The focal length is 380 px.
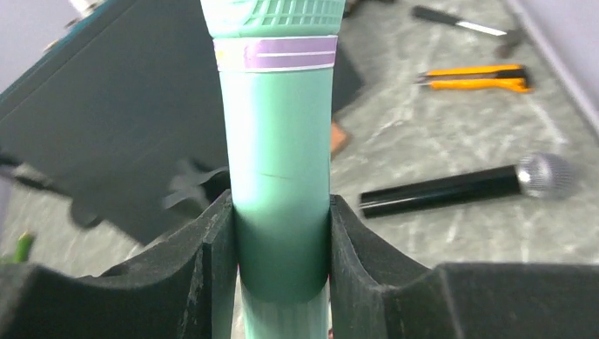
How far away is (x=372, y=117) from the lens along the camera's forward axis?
555 millimetres

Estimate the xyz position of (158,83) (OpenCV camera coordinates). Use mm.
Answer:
(-183, -112, 483)

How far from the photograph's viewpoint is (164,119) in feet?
1.673

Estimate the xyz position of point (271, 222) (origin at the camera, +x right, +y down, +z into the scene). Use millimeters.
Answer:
(-8, 16, 113)

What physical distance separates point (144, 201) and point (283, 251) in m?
0.508

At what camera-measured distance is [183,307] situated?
72 mm

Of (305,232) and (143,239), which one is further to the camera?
(143,239)

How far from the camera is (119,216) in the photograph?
1.883 ft

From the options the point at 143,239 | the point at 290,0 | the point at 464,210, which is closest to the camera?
the point at 290,0

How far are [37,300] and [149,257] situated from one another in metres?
0.048

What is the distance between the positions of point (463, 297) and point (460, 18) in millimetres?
602

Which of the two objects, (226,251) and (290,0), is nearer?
(290,0)

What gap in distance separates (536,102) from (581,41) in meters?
0.085

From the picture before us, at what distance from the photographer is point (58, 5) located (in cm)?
69.2

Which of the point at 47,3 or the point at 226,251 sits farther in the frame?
the point at 47,3

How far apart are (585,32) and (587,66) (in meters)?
0.048

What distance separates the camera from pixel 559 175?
1.279ft

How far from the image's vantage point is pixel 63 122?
484 mm

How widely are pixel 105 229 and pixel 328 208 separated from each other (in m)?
0.699

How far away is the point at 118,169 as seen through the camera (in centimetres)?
53.4

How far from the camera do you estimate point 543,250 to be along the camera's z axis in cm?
41.2

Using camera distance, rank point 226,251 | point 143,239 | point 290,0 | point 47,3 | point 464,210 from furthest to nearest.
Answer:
1. point 47,3
2. point 143,239
3. point 464,210
4. point 226,251
5. point 290,0

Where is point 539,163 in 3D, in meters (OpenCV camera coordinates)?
(0.253, -0.006, 0.396)
